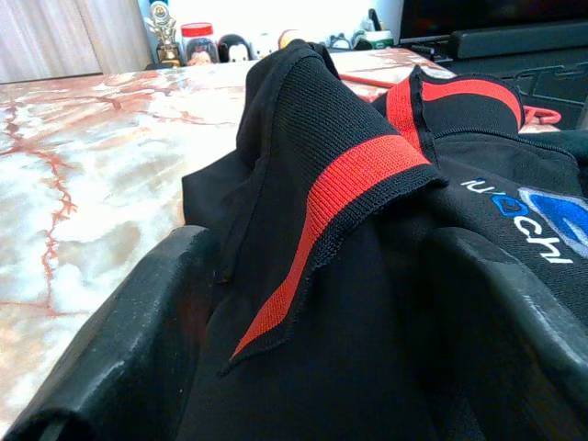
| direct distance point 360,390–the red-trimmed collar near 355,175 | 2.1 inches |
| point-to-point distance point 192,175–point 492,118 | 6.5 inches |
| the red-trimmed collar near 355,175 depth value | 3.5 inches |
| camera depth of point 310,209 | 3.7 inches |
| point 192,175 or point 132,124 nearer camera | Point 192,175 |
